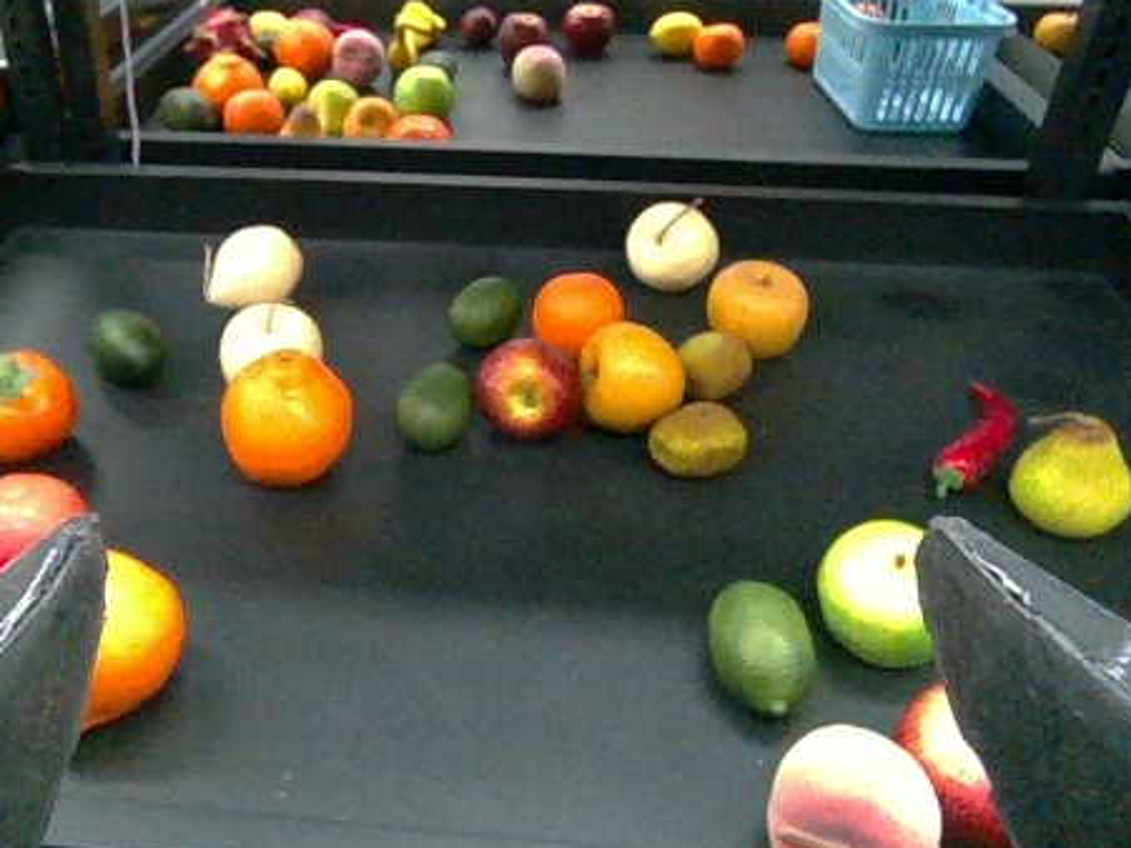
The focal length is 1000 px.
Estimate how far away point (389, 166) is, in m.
1.157
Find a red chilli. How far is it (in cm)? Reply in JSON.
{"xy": [976, 450], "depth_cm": 71.6}
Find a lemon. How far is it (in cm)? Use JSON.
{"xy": [675, 31], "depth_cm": 174.4}
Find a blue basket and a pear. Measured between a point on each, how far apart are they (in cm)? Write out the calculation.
Blue basket: at (904, 66), depth ≈ 136.9 cm
Pear: at (1069, 487), depth ≈ 64.9 cm
Offset in the image plane ≈ 52.6 cm
Depth offset = 136.9 - 64.9 = 72.0 cm
Straight-line distance = √(offset in the image plane² + depth offset²) = √(52.6² + 72.0²) = 89.2 cm
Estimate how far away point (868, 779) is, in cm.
45.7
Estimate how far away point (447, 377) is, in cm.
78.1
